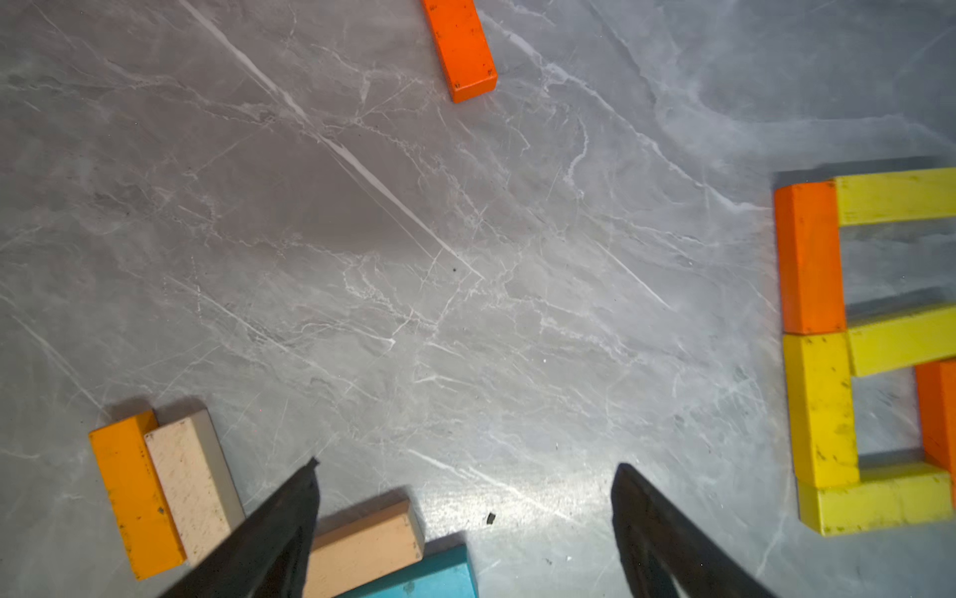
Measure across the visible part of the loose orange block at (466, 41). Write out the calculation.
Real span: about 3.1 cm
Endpoints: (436, 52), (485, 36)
Span in the image = sqrt((485 - 436)^2 + (52 - 36)^2) = 52 px
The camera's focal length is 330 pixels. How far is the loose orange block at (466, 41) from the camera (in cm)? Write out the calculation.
Depth = focal length * real span / span in the image = 330 * 3.1 / 52 = 19.7 cm
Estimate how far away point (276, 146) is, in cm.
21.4
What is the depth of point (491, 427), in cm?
21.7
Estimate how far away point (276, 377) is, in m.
0.213
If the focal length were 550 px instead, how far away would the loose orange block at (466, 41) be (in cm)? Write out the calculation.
Depth = focal length * real span / span in the image = 550 * 3.1 / 52 = 32.8 cm
